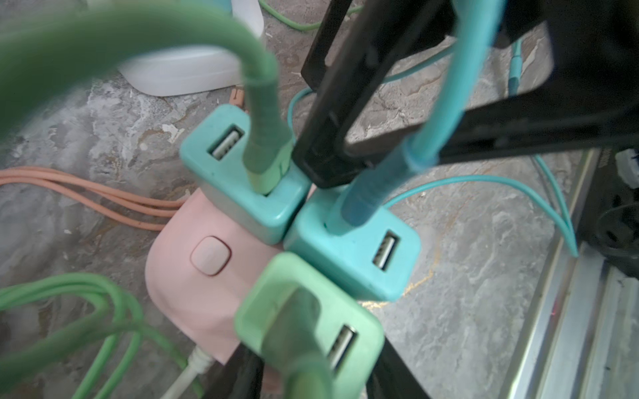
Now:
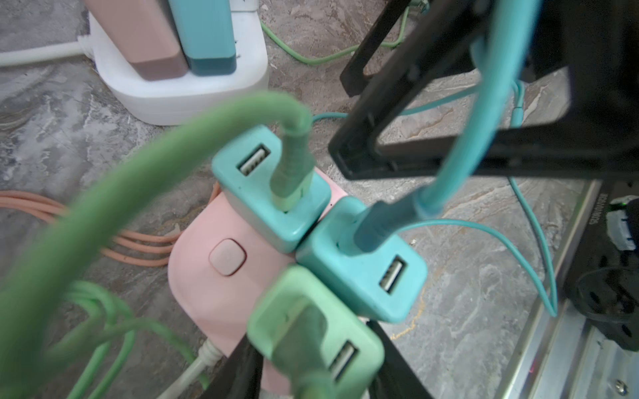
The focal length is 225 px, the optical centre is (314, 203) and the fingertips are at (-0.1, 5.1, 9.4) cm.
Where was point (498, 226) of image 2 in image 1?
[506, 174]
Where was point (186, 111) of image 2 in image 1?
[186, 79]
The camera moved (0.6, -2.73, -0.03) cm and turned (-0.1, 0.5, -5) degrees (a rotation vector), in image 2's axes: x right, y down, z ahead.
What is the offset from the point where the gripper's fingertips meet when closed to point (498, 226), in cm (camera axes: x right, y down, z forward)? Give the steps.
Same point in image 1: (506, 174)
Lens distortion: small, but non-square pixels can throw off triangulation
Estimated depth ≈ 19.4 cm
Right of the camera ≈ 16.0 cm
Down from the camera ≈ 1.9 cm
From the fingertips = (right, down, depth) - fingertips = (16.0, 1.9, 19.4) - (-0.1, 5.1, 9.4) = (16.1, -3.2, 10.0) cm
If I closed now, would that point be between the fingertips? no
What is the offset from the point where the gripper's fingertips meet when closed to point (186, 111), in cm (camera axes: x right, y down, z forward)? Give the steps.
Same point in image 1: (186, 79)
Lens distortion: small
Without the rotation = (186, 79) rotated by (0.1, -0.5, 5) degrees = (195, 67)
Parallax in y = 67 - 111 = -44 px
Pixels from centre = 67 - 203 = -136 px
Depth = (focal length * move down - pixels from centre * move ahead) / parallax = (225 * (-2.73) - (-136) * (-0.03)) / (-44) = (-614.25 - 4.08) / (-44) = -618.33 / (-44) = 14.1 cm
Right of the camera ≈ -8.0 cm
Down from the camera ≈ -5.4 cm
From the fingertips = (right, down, depth) - fingertips = (-8.0, -5.4, 14.1) - (-0.1, 5.1, 9.4) = (-7.9, -10.5, 4.7) cm
If I closed now, would that point be between the fingertips? no
